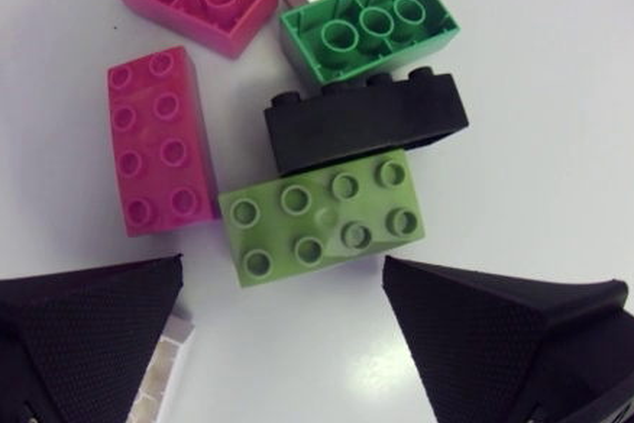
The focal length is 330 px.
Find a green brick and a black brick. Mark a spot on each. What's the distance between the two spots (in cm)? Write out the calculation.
Green brick: pixel (372, 25), depth ≈ 11.2 cm
Black brick: pixel (368, 120), depth ≈ 9.4 cm
Offset in the image plane ≈ 4.2 cm
Depth offset = 11.2 - 9.4 = 1.8 cm
Total distance = sqrt(offset in the image plane^2 + depth offset^2) = sqrt(4.2^2 + 1.8^2) = 4.6 cm
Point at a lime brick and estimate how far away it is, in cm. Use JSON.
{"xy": [326, 220], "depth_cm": 10.1}
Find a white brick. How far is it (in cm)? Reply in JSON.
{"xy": [158, 380], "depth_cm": 9.3}
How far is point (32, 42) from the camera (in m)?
0.125
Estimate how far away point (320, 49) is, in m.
0.107
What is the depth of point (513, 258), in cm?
12.1
